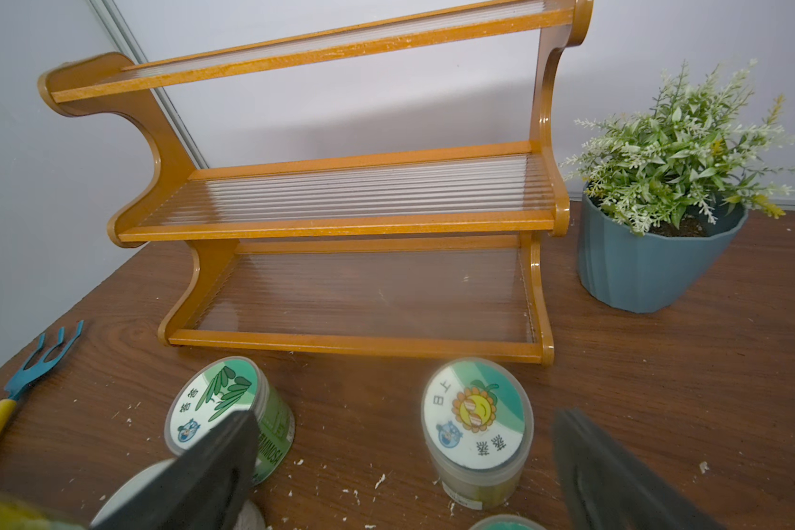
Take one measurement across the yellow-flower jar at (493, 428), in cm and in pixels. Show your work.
Real size ≈ 8.1 cm
Edges: (428, 448), (533, 416)
Size in pixels = √((533 − 428)² + (448 − 416)²) = 110 px
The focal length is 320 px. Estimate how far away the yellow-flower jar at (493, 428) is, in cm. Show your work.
Depth = focal length × real size ÷ size in pixels = 320 × 8.1 ÷ 110 = 23.6 cm
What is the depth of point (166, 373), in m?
0.424
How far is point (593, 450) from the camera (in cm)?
7.5
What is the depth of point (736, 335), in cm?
34.1
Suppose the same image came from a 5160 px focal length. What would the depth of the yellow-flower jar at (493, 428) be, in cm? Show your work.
Depth = focal length × real size ÷ size in pixels = 5160 × 8.1 ÷ 110 = 380.0 cm
